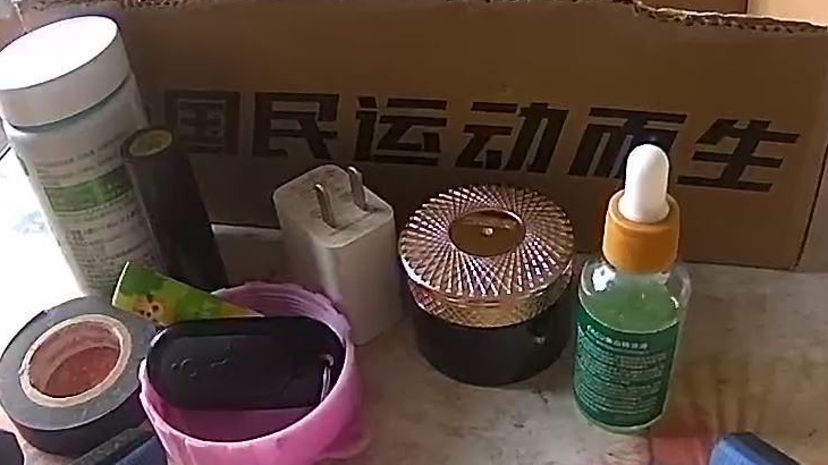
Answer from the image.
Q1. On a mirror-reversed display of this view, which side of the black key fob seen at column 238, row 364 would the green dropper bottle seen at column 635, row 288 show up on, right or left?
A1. Left.

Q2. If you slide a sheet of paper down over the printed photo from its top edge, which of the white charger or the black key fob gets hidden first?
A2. The white charger.

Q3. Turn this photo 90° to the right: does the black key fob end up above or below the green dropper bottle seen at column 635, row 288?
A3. Above.

